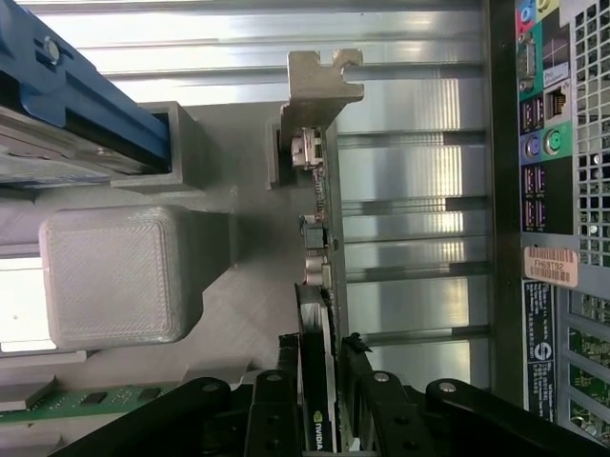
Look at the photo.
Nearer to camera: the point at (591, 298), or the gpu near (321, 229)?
gpu near (321, 229)
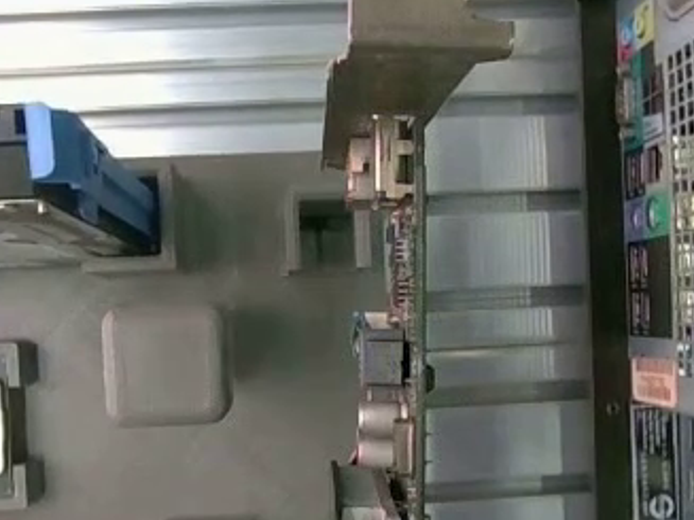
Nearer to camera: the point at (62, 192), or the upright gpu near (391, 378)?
upright gpu near (391, 378)
